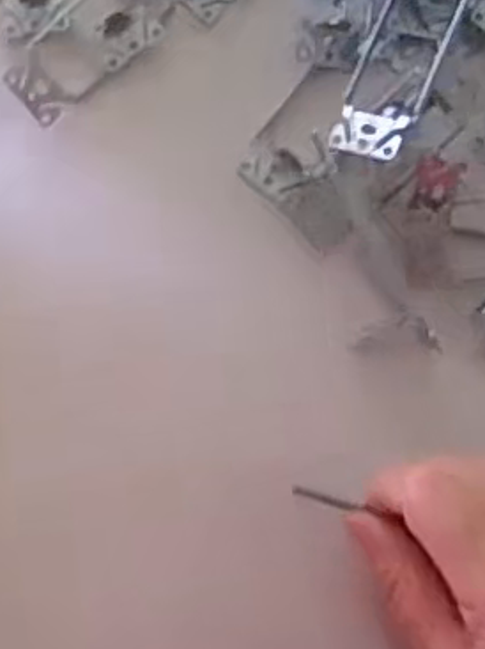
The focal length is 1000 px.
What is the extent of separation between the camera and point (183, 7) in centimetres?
46.9

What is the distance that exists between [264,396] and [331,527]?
2.35 inches

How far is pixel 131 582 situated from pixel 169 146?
19.4 centimetres

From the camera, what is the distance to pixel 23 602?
0.463m

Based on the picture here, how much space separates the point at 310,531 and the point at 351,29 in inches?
8.95

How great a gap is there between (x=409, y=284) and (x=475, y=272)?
0.029 m

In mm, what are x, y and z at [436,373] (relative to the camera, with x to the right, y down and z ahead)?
(83, 20, 449)

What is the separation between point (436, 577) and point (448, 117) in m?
0.197

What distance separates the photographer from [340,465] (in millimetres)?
443

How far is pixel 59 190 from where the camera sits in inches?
18.26

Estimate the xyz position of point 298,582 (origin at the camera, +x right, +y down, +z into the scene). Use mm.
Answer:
(22, 106, 445)

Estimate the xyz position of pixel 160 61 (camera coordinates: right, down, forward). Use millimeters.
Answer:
(-39, -124, 461)

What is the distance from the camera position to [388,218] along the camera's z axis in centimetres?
45.3

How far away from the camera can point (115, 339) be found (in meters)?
0.466

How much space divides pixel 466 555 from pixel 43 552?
0.189 m

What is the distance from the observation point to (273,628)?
0.448 meters

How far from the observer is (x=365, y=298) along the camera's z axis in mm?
451

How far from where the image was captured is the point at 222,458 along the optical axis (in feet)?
1.499
